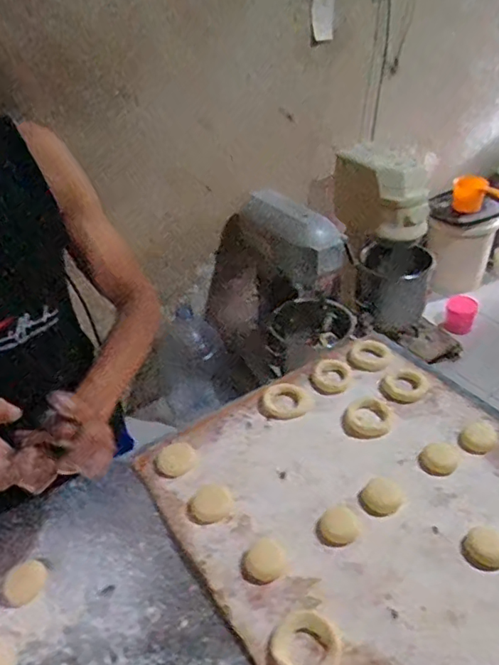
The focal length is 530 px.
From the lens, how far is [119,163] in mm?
1894

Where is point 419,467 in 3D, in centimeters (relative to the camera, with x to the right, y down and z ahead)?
(20.6, 16.3, 64.3)

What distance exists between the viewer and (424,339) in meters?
2.217

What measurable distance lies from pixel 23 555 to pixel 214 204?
142.0cm

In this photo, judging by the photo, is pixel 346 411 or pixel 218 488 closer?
pixel 218 488

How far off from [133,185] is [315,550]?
1683mm

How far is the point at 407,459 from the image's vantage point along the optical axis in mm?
656

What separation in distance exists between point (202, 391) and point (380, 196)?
3.110ft

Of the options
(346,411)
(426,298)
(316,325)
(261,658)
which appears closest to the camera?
(261,658)

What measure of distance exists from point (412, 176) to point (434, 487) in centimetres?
129.5

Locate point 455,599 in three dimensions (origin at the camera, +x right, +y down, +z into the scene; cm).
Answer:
(20.3, 26.4, 52.3)

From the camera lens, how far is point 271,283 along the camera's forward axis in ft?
6.081

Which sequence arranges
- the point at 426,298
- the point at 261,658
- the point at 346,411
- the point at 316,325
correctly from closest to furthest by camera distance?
the point at 261,658, the point at 346,411, the point at 316,325, the point at 426,298

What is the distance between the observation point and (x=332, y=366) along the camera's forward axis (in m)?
0.799

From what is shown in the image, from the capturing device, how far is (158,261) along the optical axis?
2.012 m

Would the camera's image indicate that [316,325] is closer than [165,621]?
No

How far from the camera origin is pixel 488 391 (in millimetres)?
2234

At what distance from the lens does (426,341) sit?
2.222 metres

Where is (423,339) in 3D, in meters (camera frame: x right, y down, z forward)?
(0.726, 0.028, 2.219)

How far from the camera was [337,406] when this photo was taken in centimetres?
74.7

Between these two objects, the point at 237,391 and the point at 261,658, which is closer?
the point at 261,658

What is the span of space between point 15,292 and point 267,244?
1209 mm

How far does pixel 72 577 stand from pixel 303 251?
1296 mm
